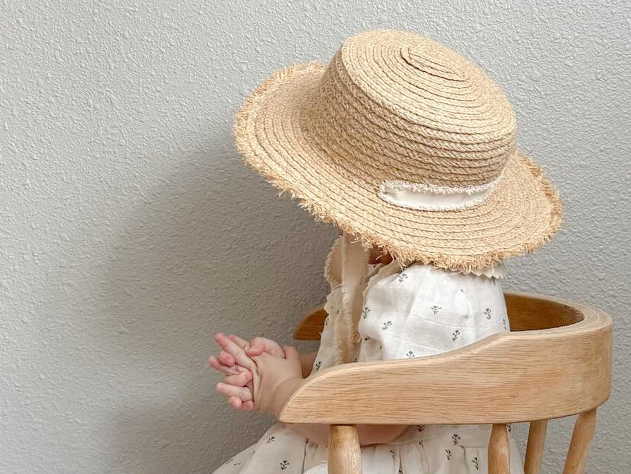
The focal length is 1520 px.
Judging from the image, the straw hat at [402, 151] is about 10 inches long.
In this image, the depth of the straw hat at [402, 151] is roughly 48 inches.
